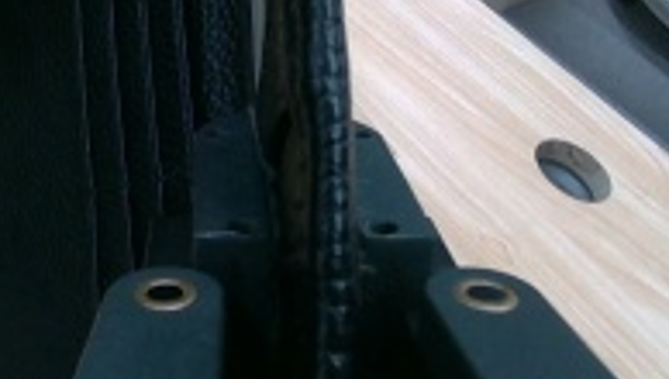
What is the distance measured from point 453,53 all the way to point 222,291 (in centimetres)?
45.5

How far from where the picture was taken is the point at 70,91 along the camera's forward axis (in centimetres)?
17.1

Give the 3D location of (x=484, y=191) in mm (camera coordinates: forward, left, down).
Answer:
(439, -82, 0)

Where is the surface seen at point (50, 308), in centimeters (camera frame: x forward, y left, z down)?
(16.9, 6.6, 2.8)

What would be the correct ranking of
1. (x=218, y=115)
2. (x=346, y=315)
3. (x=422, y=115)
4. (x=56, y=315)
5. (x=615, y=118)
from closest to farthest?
(x=346, y=315) → (x=218, y=115) → (x=56, y=315) → (x=422, y=115) → (x=615, y=118)

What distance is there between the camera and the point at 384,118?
447 mm

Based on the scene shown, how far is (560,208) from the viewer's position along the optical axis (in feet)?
1.482

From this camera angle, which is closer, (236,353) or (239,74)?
(236,353)

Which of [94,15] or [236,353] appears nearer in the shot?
[236,353]

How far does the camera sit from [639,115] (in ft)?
5.224

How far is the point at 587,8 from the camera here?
1.815 m

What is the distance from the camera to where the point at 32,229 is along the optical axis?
0.174m

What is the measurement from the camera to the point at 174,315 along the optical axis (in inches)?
2.78

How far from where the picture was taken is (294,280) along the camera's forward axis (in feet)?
0.271

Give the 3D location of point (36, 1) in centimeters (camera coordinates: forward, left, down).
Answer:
(17.8, 7.5, -4.7)

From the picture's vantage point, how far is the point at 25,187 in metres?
0.176

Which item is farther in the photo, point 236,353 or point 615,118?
point 615,118

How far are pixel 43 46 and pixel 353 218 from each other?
12.7 cm

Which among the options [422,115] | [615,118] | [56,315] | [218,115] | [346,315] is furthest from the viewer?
[615,118]

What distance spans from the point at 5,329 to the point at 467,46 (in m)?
0.413

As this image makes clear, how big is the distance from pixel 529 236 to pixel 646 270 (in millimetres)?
69

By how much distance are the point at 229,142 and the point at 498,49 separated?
451mm

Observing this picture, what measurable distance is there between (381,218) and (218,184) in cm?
2.1
